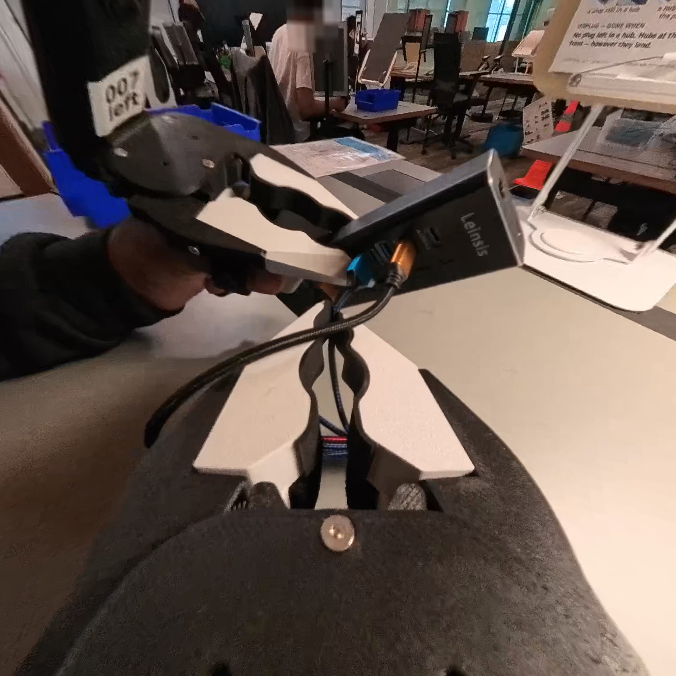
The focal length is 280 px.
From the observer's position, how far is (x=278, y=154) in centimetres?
18.9

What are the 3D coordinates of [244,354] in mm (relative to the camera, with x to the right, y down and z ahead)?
(-31, 5, 92)

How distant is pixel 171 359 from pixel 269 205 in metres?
0.163

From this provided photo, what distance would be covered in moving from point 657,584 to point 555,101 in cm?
454.8

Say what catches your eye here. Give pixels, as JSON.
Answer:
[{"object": "blue braided cable", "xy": [333, 373]}]

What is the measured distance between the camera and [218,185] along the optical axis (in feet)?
0.560

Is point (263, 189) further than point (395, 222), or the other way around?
point (263, 189)

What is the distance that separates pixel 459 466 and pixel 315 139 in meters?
2.539

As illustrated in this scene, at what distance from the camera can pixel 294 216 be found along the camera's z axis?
19.4 centimetres

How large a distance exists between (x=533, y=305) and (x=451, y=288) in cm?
8.4

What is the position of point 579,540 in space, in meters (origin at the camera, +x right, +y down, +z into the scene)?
(0.138, 0.116, 0.162)

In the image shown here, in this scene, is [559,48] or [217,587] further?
[559,48]

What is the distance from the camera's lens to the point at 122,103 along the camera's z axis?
145 millimetres

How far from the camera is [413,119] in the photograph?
2.280 metres

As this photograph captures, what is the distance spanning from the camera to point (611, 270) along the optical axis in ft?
1.111

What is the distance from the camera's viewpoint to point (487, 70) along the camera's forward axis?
364.0cm

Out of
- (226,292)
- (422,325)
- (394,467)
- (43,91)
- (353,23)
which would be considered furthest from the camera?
(353,23)

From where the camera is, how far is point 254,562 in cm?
4.7
